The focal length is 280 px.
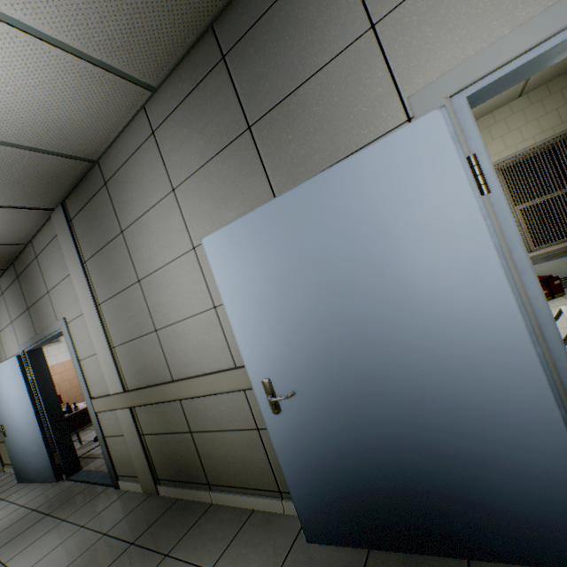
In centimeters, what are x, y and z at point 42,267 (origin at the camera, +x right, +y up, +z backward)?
(-309, 21, -364)

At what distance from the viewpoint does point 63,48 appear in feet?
5.38

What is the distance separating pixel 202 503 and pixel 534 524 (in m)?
2.46

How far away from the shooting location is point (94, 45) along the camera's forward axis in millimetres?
1672

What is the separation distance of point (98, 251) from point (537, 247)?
655cm

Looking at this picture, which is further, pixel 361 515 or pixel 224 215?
pixel 224 215

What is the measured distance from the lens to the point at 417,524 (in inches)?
57.1

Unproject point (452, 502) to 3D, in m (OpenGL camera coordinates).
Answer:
(0.81, -1.06, -1.37)

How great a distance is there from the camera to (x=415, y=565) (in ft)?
4.75

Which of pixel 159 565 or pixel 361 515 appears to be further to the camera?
pixel 159 565

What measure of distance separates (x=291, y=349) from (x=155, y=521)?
91.6 inches

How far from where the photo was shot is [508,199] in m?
4.96

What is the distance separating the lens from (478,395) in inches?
49.6

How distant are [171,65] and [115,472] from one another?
4265mm

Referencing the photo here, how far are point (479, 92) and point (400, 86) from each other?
337 mm

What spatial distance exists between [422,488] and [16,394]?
5.91m

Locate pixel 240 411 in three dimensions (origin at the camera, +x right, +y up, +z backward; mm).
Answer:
(-335, -998, -2211)

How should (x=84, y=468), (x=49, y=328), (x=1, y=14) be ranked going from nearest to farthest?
1. (x=1, y=14)
2. (x=49, y=328)
3. (x=84, y=468)

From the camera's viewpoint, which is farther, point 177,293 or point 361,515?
point 177,293

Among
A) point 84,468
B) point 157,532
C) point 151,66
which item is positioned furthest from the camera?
point 84,468

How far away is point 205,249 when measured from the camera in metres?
1.83

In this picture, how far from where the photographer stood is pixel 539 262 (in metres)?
4.89

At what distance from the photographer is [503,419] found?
4.04ft
